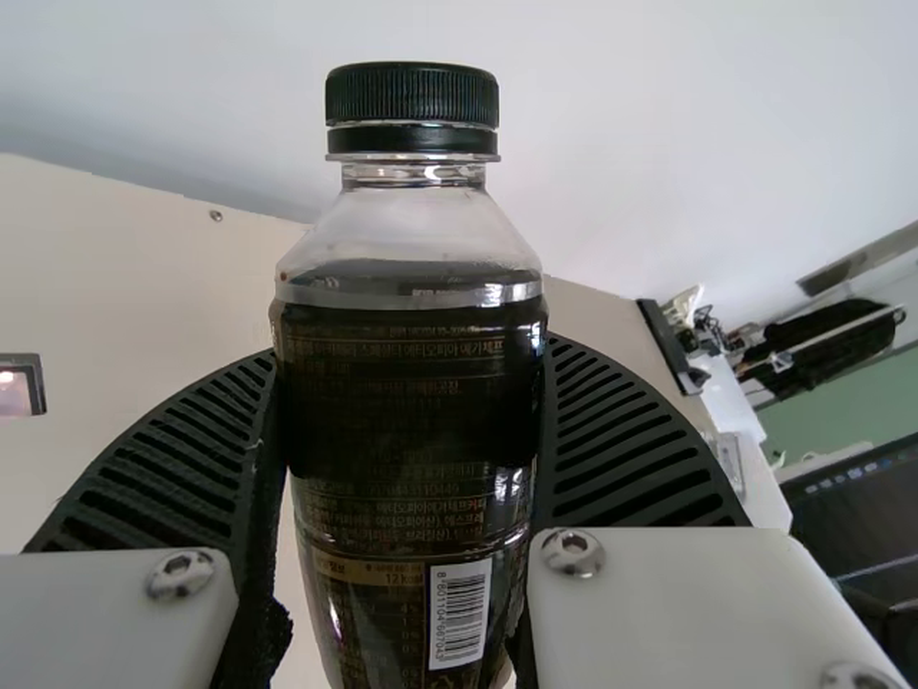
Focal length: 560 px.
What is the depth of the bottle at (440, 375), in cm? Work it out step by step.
Physical size ~ 5.3 cm
Endpoints: (277, 375), (542, 375)
Size in pixels = 542 - 277 = 265 px
Depth = focal length * physical size / size in pixels = 560 * 5.3 / 265 = 11.2 cm
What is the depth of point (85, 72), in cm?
53.9
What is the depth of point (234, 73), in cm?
59.0
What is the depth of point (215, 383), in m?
0.11
